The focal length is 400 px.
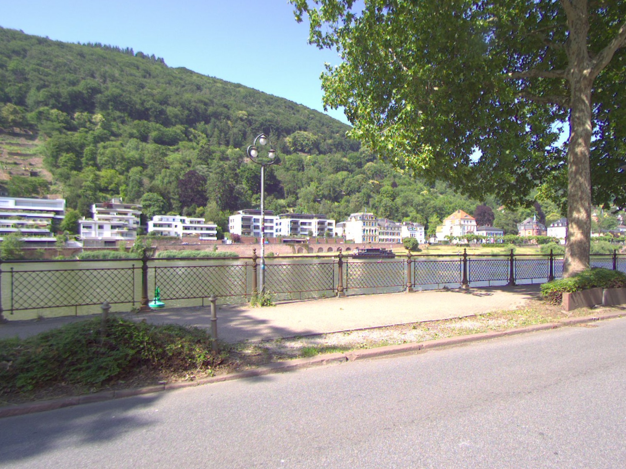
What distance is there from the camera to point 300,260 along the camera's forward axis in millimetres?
10535

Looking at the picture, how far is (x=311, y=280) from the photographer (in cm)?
1075

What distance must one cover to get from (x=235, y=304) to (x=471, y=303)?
568 cm

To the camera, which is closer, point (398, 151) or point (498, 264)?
point (398, 151)

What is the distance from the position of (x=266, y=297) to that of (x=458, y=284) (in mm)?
7083

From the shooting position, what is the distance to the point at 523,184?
59.3ft

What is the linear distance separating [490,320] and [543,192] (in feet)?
64.0

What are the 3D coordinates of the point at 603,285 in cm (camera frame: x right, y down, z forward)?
(740, 124, 1003)

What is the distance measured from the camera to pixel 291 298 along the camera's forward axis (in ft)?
33.1

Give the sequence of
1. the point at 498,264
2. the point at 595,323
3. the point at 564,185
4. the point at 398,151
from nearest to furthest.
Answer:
1. the point at 595,323
2. the point at 398,151
3. the point at 564,185
4. the point at 498,264

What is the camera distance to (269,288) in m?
9.77

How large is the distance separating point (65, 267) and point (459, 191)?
10910 millimetres

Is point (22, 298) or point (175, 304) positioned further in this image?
point (175, 304)

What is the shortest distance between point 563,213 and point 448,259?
3529mm

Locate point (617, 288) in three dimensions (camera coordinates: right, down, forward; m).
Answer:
(8.06, 1.38, 10.40)

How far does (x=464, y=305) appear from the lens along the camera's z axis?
953cm

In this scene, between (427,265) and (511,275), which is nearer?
(427,265)

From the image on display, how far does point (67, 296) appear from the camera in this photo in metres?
8.10

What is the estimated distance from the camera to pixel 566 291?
365 inches

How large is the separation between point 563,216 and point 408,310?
234 inches

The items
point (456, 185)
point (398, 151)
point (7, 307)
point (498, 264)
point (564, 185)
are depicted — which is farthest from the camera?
point (498, 264)

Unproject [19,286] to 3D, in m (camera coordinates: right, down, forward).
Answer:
(-5.57, 0.94, 7.81)

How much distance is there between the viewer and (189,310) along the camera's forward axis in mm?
8523
